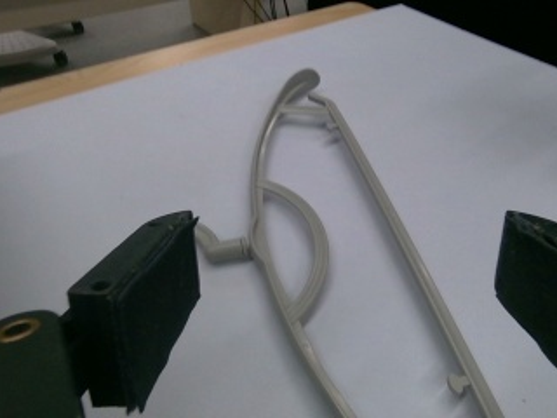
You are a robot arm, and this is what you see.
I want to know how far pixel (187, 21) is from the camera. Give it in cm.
about 199.5 cm
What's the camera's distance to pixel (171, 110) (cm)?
about 37.8 cm
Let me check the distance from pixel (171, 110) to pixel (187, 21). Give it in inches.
about 73.8 in
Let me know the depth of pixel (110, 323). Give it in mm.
about 65 mm
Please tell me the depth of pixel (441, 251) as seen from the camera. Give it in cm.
about 25.9 cm
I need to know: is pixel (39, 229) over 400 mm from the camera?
no
